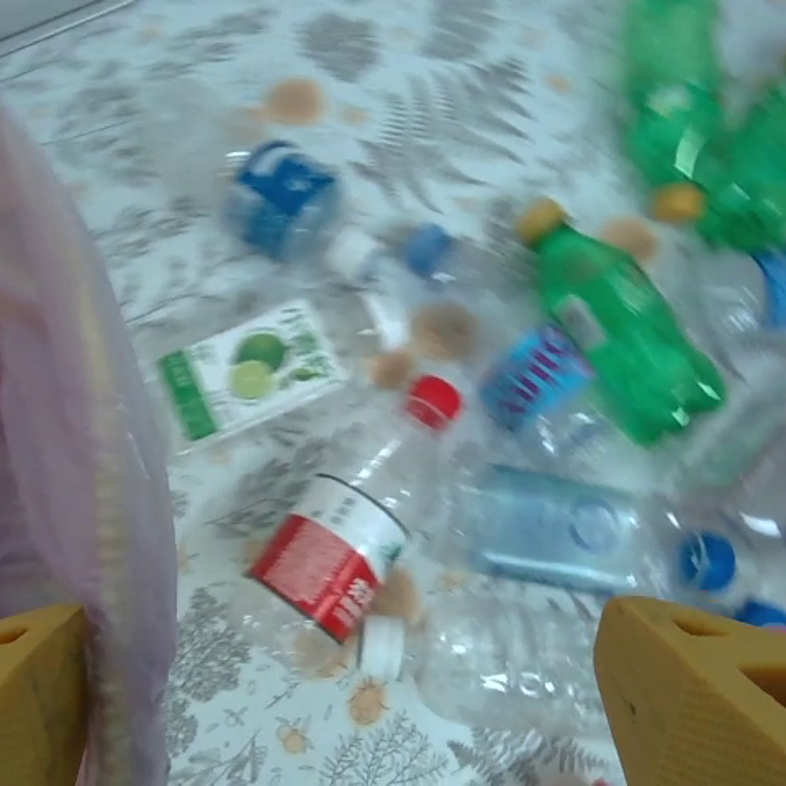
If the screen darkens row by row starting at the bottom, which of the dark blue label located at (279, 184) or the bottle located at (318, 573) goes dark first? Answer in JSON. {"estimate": "the bottle"}
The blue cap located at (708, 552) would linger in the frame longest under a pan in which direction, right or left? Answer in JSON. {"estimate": "right"}
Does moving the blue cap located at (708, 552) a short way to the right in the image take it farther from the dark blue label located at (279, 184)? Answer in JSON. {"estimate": "yes"}
